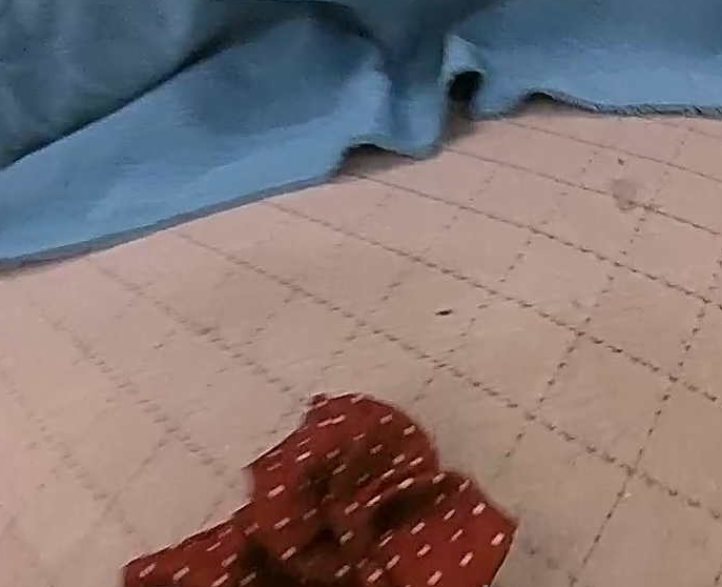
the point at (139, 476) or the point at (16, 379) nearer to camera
The point at (139, 476).
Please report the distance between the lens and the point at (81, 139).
33.4 cm.
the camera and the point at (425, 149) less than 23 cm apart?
Nope.
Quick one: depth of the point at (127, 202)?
32.5 cm.
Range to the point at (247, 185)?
30.7 cm.
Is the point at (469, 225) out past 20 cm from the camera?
Yep.
